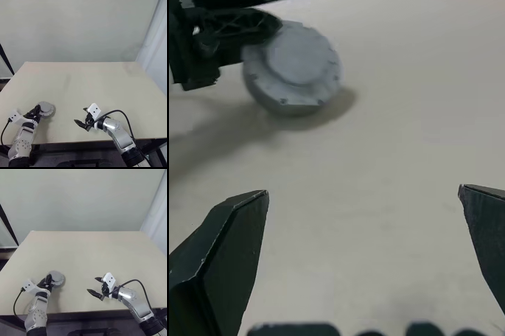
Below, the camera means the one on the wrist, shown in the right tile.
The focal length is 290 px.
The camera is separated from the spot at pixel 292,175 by 22.8 cm.
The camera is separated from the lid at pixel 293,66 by 25.0 cm.
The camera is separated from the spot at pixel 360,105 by 29.1 cm.
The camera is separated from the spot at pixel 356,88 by 31.1 cm.
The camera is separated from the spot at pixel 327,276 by 17.1 cm.
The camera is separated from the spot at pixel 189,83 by 22.2 cm.
